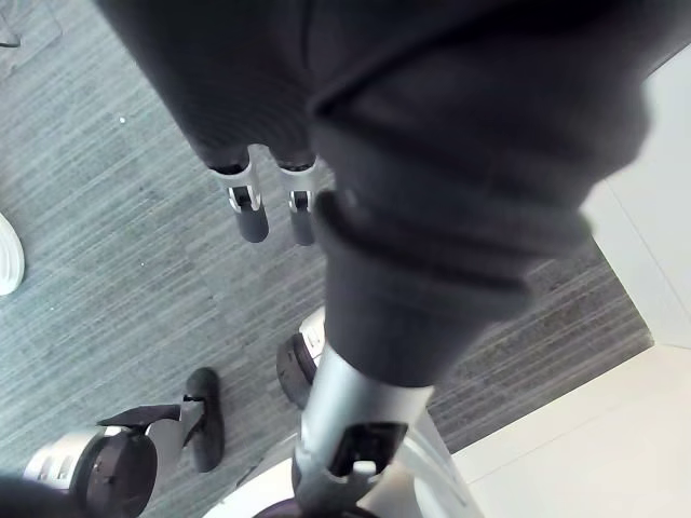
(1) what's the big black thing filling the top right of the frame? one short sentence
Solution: It's a black fabric sleeve covering part of a robot arm.
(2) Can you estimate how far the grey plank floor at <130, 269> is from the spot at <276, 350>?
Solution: Looks like 30 centimeters.
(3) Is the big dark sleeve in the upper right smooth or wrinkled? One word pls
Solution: Wrinkled
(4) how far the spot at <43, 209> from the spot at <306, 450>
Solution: Straight line: 77 centimeters.
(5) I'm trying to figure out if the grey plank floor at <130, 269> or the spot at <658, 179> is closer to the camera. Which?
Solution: The spot at <658, 179>.
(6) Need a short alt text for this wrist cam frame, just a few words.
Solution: Robot arms in black sleeves above a floor
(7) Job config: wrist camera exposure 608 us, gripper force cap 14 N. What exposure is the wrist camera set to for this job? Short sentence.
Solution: The wrist camera exposure is set to 608 us.
